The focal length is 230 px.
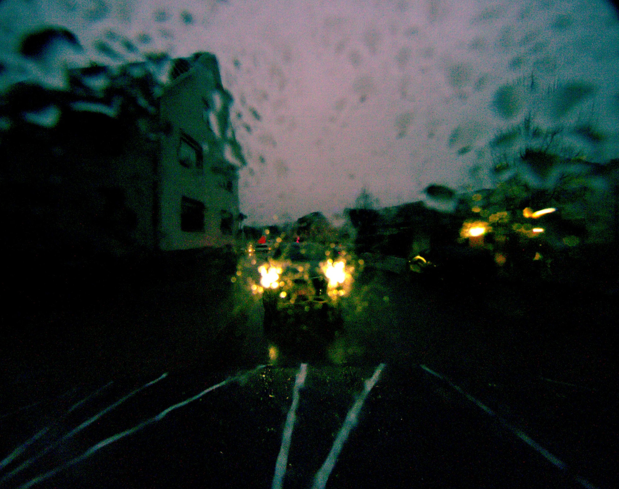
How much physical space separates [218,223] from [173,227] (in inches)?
162

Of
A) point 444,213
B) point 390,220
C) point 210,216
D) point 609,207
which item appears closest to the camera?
point 210,216

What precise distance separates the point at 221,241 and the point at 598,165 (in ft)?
116

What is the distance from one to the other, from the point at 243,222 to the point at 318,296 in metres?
12.1

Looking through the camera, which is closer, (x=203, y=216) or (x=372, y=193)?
(x=203, y=216)

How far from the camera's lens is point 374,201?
2042cm

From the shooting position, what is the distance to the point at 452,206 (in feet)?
128

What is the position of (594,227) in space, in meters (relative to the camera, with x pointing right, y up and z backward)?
(22.95, 1.37, -19.35)

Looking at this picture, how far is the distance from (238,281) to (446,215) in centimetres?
4011

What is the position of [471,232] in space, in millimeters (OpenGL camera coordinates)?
(9532, 721, -14009)

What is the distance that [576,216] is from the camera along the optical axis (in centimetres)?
2029

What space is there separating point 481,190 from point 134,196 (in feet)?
169

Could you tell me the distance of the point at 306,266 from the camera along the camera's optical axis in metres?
5.94

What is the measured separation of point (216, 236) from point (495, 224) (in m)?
16.5

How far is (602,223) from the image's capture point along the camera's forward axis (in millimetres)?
18946

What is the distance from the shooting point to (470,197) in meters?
44.9

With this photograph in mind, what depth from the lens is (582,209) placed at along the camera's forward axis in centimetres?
1991

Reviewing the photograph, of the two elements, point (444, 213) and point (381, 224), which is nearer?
point (444, 213)

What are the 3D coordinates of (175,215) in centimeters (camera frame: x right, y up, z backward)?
(-531, 111, -904)

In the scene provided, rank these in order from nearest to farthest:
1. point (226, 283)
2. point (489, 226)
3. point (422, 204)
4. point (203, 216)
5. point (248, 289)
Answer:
1. point (248, 289)
2. point (226, 283)
3. point (203, 216)
4. point (489, 226)
5. point (422, 204)

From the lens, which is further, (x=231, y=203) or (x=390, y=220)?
(x=390, y=220)

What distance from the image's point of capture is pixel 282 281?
4.93 m

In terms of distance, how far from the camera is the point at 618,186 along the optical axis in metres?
18.5
